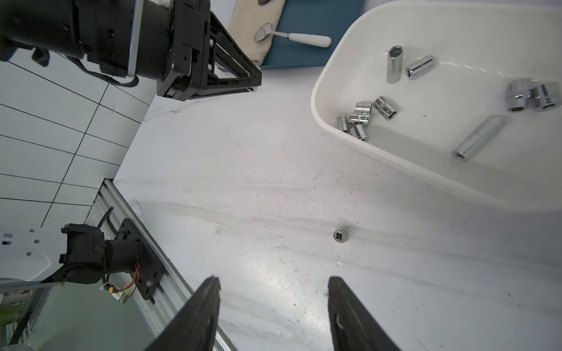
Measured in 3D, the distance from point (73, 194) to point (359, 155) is 76.5 centimetres.
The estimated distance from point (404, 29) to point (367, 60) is 5.7 centimetres.
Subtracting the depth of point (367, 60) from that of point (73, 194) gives 27.0 centimetres.
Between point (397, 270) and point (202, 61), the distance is 28.5 centimetres.
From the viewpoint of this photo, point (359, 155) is 27.8 centimetres away.
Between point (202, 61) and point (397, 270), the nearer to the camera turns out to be point (202, 61).
